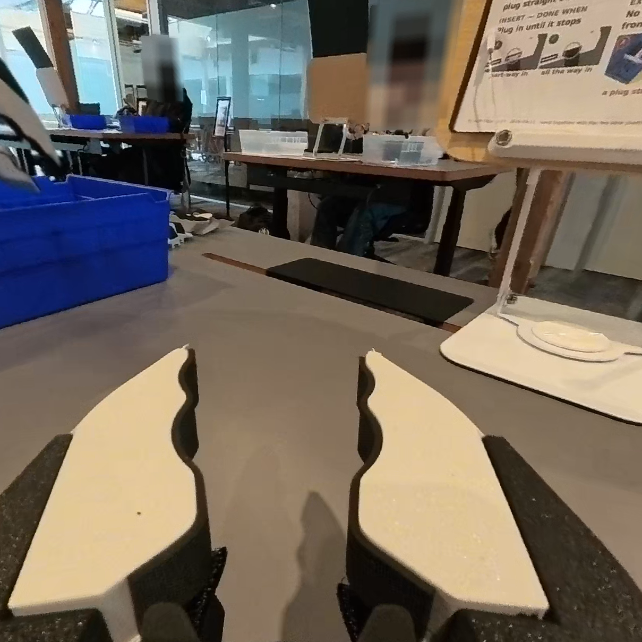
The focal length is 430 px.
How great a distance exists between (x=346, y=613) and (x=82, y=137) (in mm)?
3822

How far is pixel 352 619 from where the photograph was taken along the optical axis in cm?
15.7

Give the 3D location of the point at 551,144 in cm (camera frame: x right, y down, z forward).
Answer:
(16.8, -12.6, 36.8)

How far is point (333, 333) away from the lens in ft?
1.375

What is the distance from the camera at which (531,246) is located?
7.887 ft

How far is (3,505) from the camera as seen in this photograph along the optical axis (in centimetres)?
6.5

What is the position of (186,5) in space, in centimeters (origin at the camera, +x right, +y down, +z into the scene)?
(-157.1, -341.7, 526.3)

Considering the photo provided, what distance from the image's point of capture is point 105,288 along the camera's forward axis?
0.458 m

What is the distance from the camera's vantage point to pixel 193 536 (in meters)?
0.063

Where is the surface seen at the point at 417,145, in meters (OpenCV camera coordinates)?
(0.356, -0.656, 1.870)

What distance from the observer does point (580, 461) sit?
0.882ft

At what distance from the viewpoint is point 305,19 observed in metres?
4.520

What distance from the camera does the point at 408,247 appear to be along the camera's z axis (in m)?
3.924
